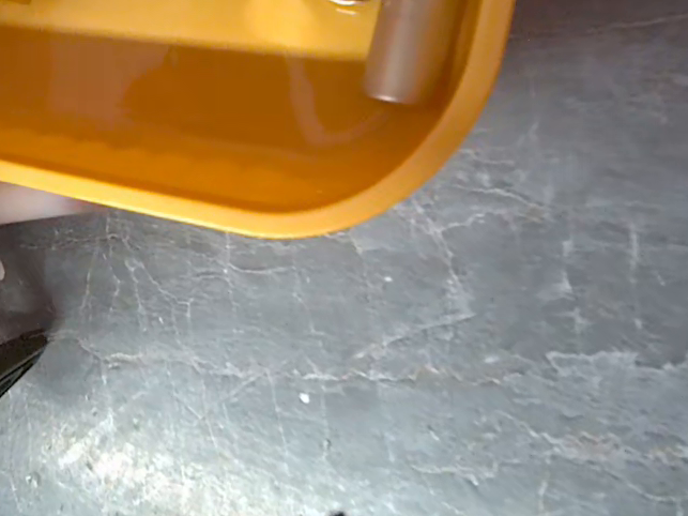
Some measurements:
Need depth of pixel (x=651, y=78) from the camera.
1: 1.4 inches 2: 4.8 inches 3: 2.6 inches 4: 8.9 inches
4
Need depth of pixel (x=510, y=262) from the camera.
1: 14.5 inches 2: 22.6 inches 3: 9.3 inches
3
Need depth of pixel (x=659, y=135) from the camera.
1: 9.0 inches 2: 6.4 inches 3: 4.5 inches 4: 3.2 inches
1
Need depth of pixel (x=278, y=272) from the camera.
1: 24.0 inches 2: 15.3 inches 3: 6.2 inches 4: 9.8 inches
4
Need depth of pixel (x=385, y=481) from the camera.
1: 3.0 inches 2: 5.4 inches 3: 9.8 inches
3
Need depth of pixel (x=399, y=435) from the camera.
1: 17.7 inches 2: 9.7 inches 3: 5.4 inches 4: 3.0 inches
2
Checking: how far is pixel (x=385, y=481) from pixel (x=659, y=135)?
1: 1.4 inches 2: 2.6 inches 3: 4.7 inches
3
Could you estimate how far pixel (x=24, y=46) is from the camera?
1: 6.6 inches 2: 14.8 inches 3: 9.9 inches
3
